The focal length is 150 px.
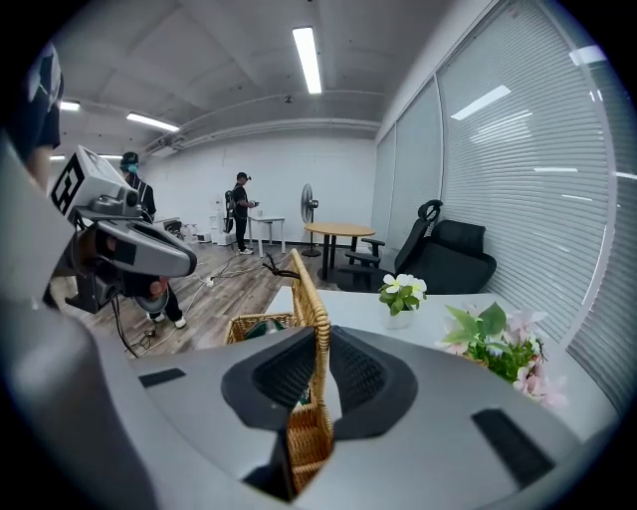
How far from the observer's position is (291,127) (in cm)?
277.1

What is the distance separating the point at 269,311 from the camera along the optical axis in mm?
404

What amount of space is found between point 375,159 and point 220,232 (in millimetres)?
4178

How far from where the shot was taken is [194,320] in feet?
3.81

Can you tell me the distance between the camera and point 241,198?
2619 mm

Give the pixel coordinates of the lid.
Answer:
(310, 300)

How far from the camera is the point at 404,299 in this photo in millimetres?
299

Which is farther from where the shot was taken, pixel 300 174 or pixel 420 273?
pixel 300 174

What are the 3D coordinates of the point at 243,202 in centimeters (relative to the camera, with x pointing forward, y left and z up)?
(262.0, 151.2, 96.5)

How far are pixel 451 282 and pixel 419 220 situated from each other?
24.98 inches

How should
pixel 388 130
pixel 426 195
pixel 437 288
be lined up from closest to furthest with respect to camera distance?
pixel 437 288, pixel 426 195, pixel 388 130

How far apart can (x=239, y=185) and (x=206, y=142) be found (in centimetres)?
250.6

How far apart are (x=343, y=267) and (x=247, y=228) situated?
10.622ft

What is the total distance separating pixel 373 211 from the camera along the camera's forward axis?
3.07m

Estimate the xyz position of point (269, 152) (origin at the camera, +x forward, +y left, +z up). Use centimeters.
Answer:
(312.3, 127.2, 240.5)

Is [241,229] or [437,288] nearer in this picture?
[437,288]

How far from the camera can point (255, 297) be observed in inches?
66.11

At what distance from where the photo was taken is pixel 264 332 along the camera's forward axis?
0.26 meters
